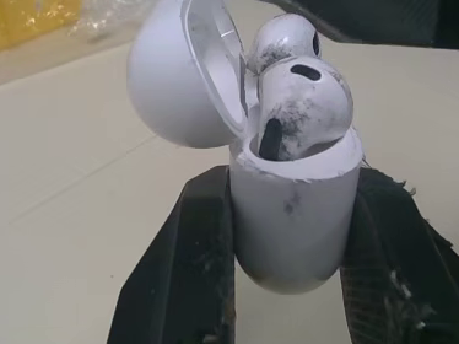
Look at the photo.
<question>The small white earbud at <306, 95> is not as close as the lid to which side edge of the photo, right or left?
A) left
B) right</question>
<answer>A) left</answer>
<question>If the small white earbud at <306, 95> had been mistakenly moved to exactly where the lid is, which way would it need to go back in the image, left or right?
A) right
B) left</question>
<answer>A) right</answer>
